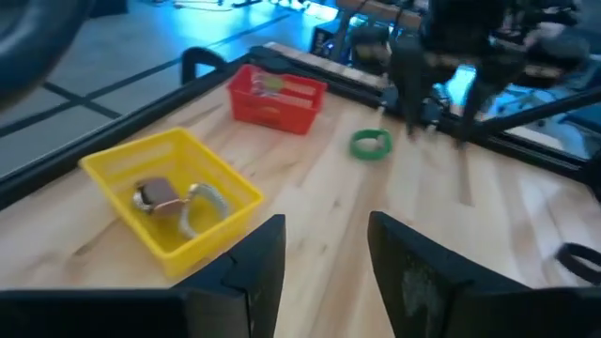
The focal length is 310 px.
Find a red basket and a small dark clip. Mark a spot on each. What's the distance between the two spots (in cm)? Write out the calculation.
Red basket: at (275, 97), depth ≈ 49.3 cm
Small dark clip: at (154, 196), depth ≈ 28.6 cm
Difference across the image ≈ 17.4 cm
Depth difference = 49.3 - 28.6 = 20.7 cm
Straight-line distance = √(difference across the image² + depth difference²) = √(17.4² + 20.7²) = 27.0 cm
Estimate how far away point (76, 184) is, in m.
0.343
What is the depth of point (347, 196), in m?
0.420
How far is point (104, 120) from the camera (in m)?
1.817
